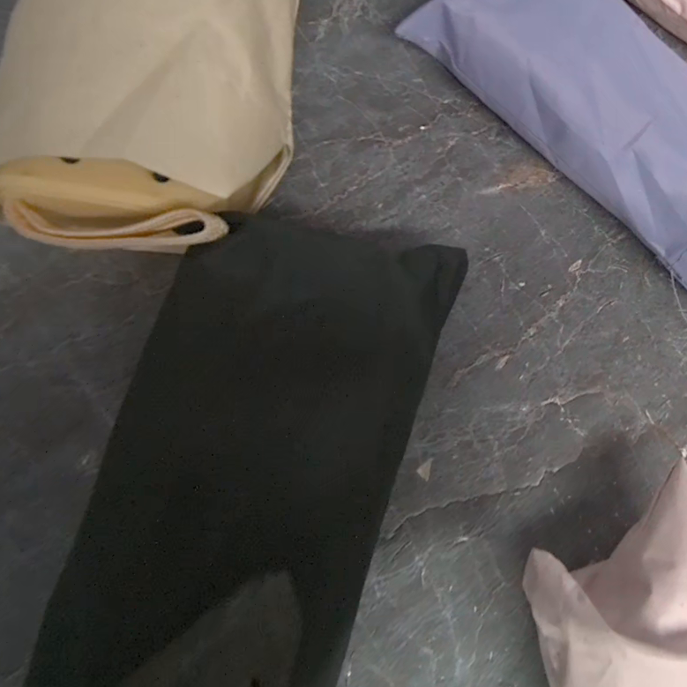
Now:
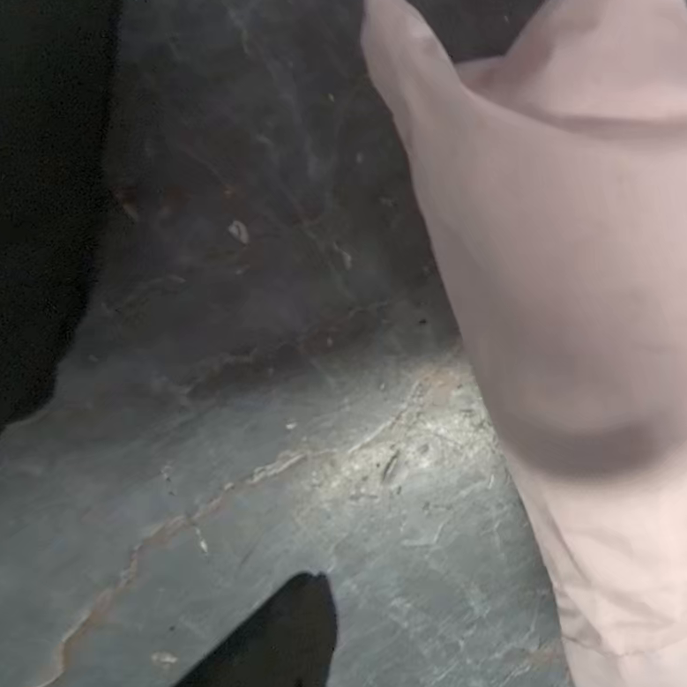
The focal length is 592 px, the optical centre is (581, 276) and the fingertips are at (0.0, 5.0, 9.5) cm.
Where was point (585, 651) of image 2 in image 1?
out of view
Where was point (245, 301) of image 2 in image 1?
out of view
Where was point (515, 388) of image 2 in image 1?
out of view
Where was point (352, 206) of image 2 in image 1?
out of view
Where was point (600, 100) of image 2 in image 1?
[684, 618]
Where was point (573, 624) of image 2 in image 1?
out of view
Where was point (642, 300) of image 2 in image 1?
out of view
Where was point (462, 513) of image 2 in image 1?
out of view
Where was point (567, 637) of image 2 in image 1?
out of view
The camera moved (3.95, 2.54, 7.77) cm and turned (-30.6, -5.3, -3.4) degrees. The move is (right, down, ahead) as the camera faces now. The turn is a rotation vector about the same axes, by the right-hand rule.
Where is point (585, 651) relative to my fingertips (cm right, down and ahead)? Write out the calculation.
In image 1: out of view, so can't triangulate
Estimated depth ≈ 14.6 cm
Right of the camera ≈ 0.1 cm
Down from the camera ≈ 8.7 cm
From the fingertips = (right, down, depth) − fingertips = (0.1, 8.7, 14.6) − (0.0, 5.0, 9.5) = (0.1, 3.7, 5.1) cm
Would closing now pinch that exact spot? no
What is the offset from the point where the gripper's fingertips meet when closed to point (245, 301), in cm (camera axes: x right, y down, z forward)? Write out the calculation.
In image 1: out of view, so can't triangulate
Estimated depth ≈ 13.7 cm
Right of the camera = (x − centre x) × depth ÷ focal length = (245 − 581) × 13.7 ÷ 592 = -7.8 cm
Down from the camera = (y − centre y) × depth ÷ focal length = (301 − 276) × 13.7 ÷ 592 = 0.6 cm
From the fingertips = (right, down, depth) − fingertips = (-7.8, 0.6, 13.7) − (0.0, 5.0, 9.5) = (-7.8, -4.4, 4.2) cm
Would closing now pinch that exact spot? no
